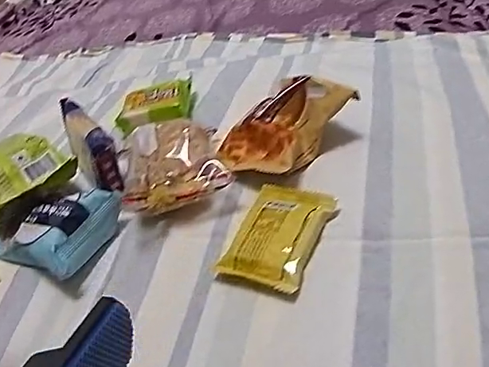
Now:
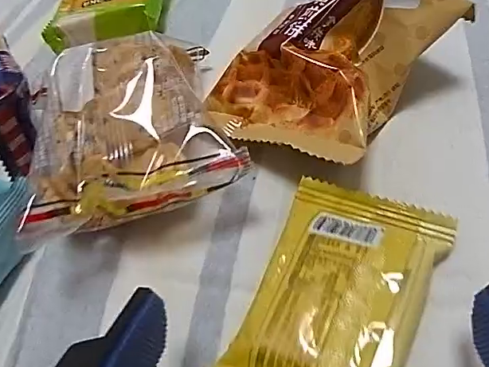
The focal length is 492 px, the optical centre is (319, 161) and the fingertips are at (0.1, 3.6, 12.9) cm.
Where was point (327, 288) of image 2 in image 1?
[269, 228]
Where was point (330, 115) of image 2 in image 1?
[275, 153]
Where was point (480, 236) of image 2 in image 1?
[356, 208]
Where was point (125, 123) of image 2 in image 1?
[174, 160]
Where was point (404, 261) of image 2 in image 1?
[306, 216]
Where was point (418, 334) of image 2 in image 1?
[315, 251]
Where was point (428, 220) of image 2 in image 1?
[323, 199]
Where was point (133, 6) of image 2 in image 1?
[172, 105]
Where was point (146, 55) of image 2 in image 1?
[183, 128]
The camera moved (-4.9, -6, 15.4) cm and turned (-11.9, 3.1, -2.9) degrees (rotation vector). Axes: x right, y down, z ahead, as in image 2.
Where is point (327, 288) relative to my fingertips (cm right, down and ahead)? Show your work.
Same point in image 1: (269, 228)
Lens distortion: small
Without the rotation = (269, 228) rotated by (11.9, -3.1, 2.9) degrees = (241, 122)
Parallax in y = 122 - 288 = -166 px
Pixels from centre = 122 - 161 = -39 px
Depth = (focal length * move down - pixels from centre * move ahead) / parallax = (492 * (-6) - (-39) * 15.4) / (-166) = (-2952 - (-600.6)) / (-166) = -2351.4 / (-166) = 14.2 cm
Right of the camera ≈ 0.3 cm
Down from the camera ≈ 3.8 cm
Offset = (right, down, depth) - fingertips = (0.3, 3.8, 14.2) - (0.1, 3.6, 12.9) = (0.2, 0.2, 1.3) cm
Is that point where the fingertips would close? maybe
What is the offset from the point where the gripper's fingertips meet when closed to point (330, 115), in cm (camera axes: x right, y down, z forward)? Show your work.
Same point in image 1: (275, 153)
Lens distortion: small
Without the rotation = (275, 153) rotated by (11.9, -3.1, 2.9) degrees = (250, 46)
Parallax in x = 250 - 330 = -80 px
Pixels from centre = 250 - 319 = -69 px
Depth = (focal length * move right - pixels from centre * move ahead) / parallax = (492 * (-4.9) - (-69) * 15.4) / (-80) = (-2410.8 - (-1062.6)) / (-80) = -1348.2 / (-80) = 16.9 cm
Right of the camera = (x - centre x) * depth / focal length = (330 - 319) * 16.9 / 492 = 0.4 cm
Down from the camera = (y - centre y) * depth / focal length = (115 - 161) * 16.9 / 492 = -1.6 cm
Offset = (right, down, depth) - fingertips = (0.4, -1.6, 16.9) - (0.1, 3.6, 12.9) = (0.3, -5.2, 4.0) cm
Is that point where the fingertips would close? no
